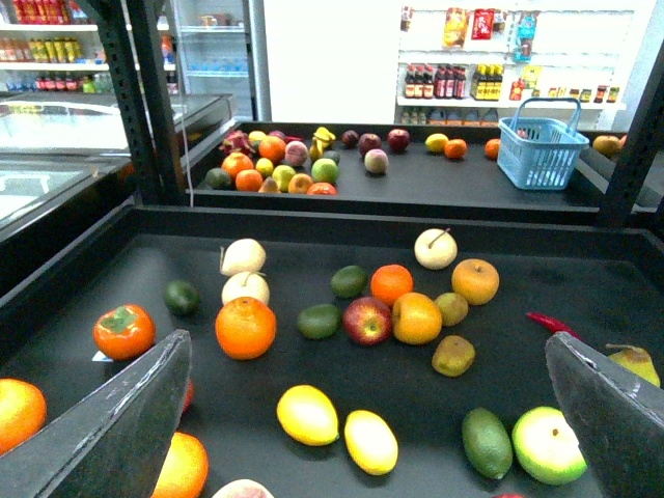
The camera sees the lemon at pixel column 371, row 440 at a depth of 50.7 cm.
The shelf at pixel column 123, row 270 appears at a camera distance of 90.9 cm.
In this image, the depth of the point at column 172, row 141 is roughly 99.3 cm.
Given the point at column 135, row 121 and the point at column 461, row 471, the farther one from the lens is the point at column 135, row 121.
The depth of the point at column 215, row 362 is 66.5 cm.
